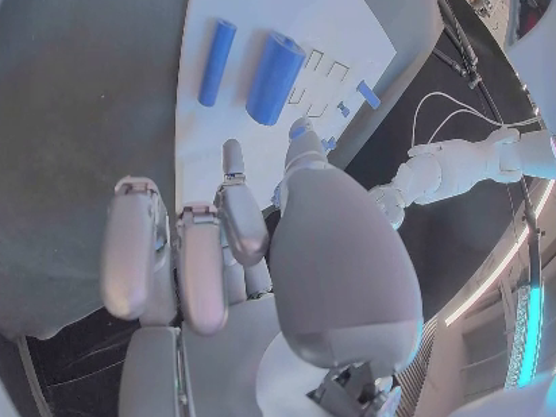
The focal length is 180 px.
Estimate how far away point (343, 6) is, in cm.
14.1
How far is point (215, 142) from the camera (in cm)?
17.8
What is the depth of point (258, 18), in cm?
11.1
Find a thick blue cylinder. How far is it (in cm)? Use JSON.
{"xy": [281, 62], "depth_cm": 12.3}
